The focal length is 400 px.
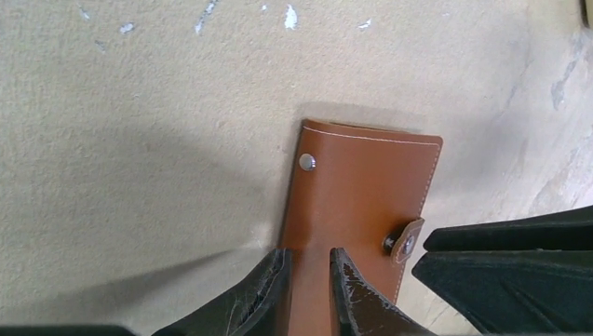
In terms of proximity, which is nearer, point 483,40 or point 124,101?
point 124,101

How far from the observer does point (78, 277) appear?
0.122 meters

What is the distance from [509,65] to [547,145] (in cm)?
12.8

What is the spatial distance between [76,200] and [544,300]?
15.9 centimetres

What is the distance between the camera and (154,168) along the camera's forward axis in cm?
12.6

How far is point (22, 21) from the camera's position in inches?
3.83

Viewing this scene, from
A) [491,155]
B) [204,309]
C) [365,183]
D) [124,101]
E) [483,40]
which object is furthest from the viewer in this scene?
[491,155]

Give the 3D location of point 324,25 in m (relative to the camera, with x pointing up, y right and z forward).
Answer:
(0.052, 0.011, 0.148)

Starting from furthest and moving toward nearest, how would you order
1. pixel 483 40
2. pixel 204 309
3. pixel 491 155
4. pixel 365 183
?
pixel 491 155, pixel 483 40, pixel 365 183, pixel 204 309

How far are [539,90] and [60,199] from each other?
303 mm

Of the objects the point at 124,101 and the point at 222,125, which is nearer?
the point at 124,101

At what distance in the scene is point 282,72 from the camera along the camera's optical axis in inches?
5.65

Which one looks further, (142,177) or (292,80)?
(292,80)

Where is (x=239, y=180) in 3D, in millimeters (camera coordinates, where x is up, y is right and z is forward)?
(-5, -20, 146)

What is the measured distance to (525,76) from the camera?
0.261m

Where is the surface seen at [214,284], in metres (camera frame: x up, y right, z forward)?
(-0.045, -0.031, 0.154)

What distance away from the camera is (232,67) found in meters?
0.131

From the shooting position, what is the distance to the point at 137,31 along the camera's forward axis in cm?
11.2

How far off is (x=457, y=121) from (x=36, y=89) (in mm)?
198

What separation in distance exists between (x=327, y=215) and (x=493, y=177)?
17.8cm

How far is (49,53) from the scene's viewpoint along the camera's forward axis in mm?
102

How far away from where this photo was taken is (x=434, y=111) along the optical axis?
20.8 centimetres

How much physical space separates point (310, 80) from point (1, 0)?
9.0 centimetres
